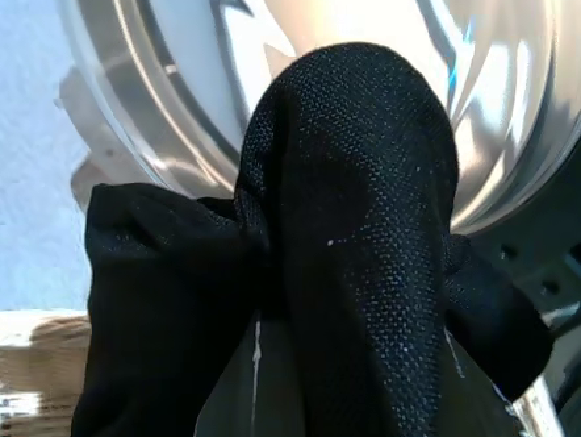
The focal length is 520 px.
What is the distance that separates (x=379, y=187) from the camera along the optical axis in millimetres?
79

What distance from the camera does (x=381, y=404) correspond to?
7.1 centimetres

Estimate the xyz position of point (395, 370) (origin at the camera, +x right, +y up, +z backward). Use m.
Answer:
(0.015, -0.022, -0.073)

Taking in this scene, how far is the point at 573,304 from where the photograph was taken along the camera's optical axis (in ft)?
0.88

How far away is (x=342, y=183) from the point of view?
80 mm

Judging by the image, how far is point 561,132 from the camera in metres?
0.21

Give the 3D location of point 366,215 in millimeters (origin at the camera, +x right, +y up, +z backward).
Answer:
(11, 0, -78)

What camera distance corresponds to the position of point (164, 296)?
0.372 feet

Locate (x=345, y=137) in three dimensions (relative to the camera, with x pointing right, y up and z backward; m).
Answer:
(0.008, 0.012, -0.080)

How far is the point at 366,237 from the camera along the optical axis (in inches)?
3.04

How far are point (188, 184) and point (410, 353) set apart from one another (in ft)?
0.71

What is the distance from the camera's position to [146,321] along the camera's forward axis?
114 mm

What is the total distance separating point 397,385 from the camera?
72 mm
